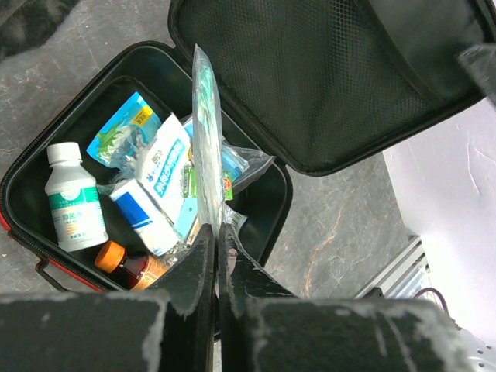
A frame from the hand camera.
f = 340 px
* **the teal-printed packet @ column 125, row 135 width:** 4.6 centimeters
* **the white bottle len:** 9.8 centimeters
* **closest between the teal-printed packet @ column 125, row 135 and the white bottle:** the white bottle
